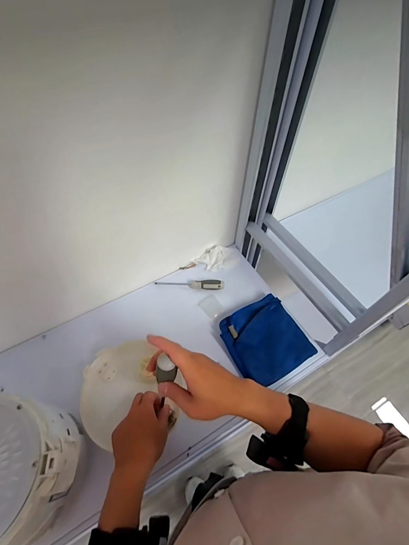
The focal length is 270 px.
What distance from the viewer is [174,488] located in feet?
4.218

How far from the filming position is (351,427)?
0.377 meters

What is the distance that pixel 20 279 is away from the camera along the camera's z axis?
0.610 meters

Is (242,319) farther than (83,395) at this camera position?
Yes

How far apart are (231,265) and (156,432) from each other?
0.460m

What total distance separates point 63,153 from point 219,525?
66.5cm

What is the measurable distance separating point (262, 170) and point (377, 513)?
0.591 m

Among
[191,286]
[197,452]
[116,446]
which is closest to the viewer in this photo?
[116,446]

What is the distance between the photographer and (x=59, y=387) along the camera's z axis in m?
0.598

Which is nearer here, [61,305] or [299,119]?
[299,119]

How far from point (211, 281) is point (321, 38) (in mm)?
530

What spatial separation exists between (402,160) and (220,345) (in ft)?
1.614

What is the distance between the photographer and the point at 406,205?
0.372 meters

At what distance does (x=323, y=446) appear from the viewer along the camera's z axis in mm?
362

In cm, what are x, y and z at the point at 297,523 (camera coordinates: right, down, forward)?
(8.9, 24.2, 26.2)

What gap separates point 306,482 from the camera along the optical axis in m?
0.320

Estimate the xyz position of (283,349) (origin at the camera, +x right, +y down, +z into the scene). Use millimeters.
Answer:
(180, 175, 618)

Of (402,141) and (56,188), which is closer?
(402,141)

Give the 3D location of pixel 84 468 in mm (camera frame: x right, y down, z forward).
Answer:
(-219, 358, 496)

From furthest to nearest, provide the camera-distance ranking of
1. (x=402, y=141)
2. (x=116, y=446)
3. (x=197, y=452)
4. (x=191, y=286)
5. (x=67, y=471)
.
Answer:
1. (x=197, y=452)
2. (x=191, y=286)
3. (x=116, y=446)
4. (x=67, y=471)
5. (x=402, y=141)

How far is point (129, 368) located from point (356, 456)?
0.435 meters

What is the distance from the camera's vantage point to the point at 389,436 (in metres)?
0.368

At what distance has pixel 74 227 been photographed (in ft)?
2.090
